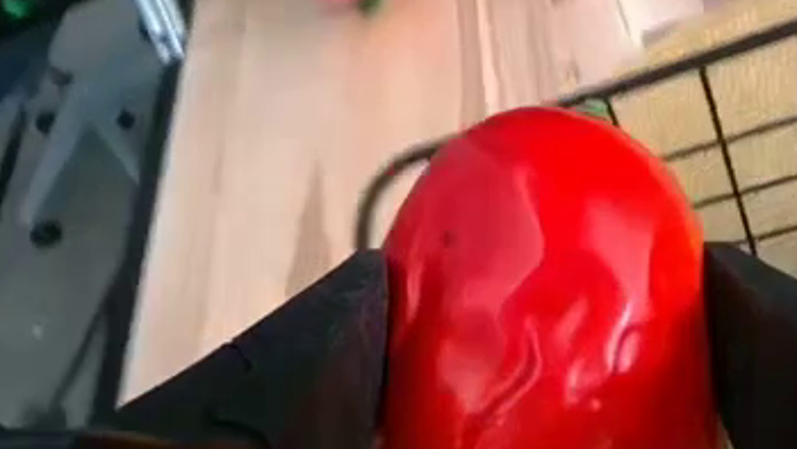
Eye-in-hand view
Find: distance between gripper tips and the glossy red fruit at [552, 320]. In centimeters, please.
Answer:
~2.3 centimeters.
